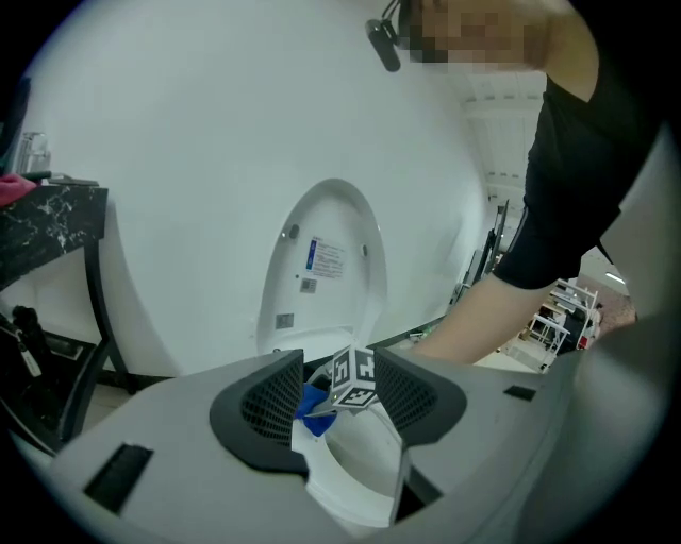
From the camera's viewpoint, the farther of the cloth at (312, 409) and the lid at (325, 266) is the lid.
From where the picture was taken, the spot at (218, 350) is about 348 millimetres away.
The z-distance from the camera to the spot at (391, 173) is 567 millimetres.
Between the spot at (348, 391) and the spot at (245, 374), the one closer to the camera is the spot at (245, 374).
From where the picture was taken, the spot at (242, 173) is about 296 millimetres away.
